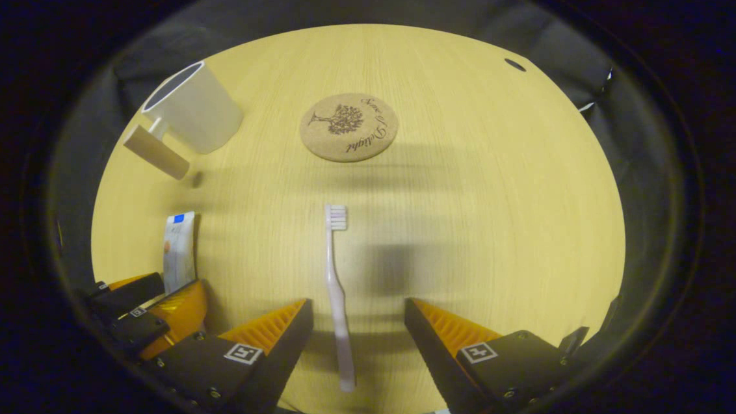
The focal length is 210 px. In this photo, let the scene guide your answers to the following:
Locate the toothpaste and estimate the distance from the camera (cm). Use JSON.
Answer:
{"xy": [179, 250], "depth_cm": 14.4}

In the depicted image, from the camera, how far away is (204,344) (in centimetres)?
5.5

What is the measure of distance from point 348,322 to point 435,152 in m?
0.20

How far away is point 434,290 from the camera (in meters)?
0.16

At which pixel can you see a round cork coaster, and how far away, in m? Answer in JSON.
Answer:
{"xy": [349, 127], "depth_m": 0.208}

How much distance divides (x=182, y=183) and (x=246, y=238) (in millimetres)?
133

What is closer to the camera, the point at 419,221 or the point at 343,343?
the point at 343,343

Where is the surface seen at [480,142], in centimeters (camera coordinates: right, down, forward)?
(13.3, -9.0, 22.0)

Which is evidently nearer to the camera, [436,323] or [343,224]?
[436,323]

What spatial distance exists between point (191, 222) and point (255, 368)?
17.9 cm

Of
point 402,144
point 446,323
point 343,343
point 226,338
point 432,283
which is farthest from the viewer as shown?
point 402,144

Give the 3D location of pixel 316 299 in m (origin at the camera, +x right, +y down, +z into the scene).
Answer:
(-0.042, 0.086, 0.158)

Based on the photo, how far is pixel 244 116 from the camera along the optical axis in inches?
8.36

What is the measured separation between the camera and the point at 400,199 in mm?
190

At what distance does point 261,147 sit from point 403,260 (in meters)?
0.19

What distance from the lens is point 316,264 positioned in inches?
6.60

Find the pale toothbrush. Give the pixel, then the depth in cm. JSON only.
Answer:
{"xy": [336, 288], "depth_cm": 15.6}

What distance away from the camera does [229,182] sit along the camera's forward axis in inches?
7.33

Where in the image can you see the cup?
[192,108]

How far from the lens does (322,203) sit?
0.605ft

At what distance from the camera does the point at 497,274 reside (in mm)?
170
